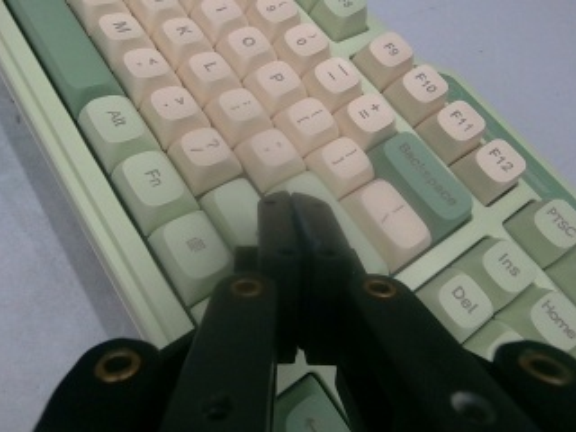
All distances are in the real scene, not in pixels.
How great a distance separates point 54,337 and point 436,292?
0.111m

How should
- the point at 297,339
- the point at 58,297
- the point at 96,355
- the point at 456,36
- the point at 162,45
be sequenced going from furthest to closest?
the point at 456,36
the point at 162,45
the point at 58,297
the point at 297,339
the point at 96,355

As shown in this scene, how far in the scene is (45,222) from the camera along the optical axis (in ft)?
0.397

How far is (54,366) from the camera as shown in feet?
0.341

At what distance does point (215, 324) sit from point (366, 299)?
0.088ft

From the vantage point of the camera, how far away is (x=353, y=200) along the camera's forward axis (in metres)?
0.123

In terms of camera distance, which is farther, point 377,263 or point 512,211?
point 512,211

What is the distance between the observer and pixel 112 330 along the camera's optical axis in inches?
4.43

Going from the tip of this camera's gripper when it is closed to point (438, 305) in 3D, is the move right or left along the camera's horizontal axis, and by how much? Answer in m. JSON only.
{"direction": "right", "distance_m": 0.042}

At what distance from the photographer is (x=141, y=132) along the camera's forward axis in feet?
0.373

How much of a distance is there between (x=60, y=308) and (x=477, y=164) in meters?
0.140

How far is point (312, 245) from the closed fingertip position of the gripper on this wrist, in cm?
3.3

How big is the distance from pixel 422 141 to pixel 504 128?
0.038 meters

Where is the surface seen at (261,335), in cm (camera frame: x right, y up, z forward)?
(-0.4, -1.9, 6.2)

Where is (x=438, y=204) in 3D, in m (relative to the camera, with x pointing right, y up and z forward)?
(0.046, 0.004, 0.125)

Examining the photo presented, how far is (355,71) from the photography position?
6.01 inches

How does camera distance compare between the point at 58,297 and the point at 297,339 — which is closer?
the point at 297,339

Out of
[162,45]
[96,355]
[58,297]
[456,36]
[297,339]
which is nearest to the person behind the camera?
[96,355]

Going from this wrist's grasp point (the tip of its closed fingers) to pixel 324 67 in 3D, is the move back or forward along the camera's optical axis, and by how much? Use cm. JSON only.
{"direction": "forward", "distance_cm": 2.8}

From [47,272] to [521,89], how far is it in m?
0.255

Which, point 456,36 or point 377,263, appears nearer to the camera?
point 377,263

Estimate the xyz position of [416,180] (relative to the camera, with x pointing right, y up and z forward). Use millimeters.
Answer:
(41, 11, 128)

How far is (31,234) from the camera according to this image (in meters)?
0.118

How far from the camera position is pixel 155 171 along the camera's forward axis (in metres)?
0.109

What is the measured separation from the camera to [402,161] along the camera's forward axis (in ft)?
0.425

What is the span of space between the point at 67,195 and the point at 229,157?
0.050 meters

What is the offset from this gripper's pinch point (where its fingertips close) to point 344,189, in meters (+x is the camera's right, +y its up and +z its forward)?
(0.017, 0.017, 0.012)
